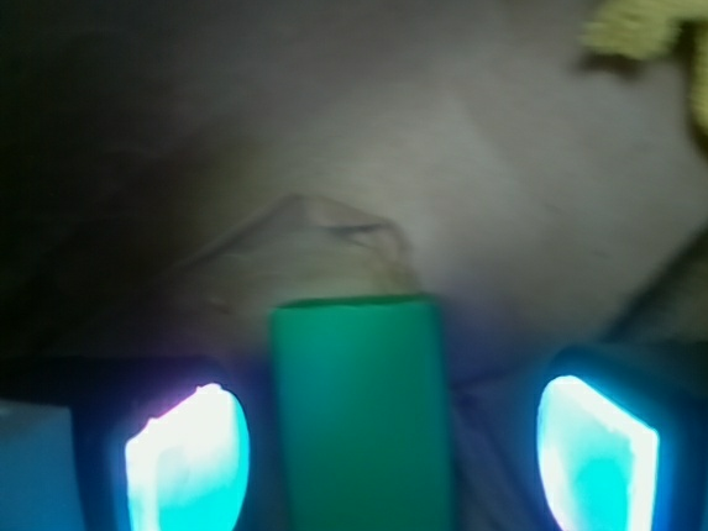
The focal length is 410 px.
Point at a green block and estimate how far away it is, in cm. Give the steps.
Location: (358, 359)
Opposite edges: (279, 422), (448, 411)
Size in pixels = √((448 − 279)² + (422 − 411)²) = 169 px
True size ≈ 3.0 cm
Distance from the camera = focal length × true size ÷ size in pixels = 410 × 3.0 ÷ 169 = 7.3 cm
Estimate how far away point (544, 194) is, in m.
0.087
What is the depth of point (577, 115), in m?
0.087
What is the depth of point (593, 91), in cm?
8.6
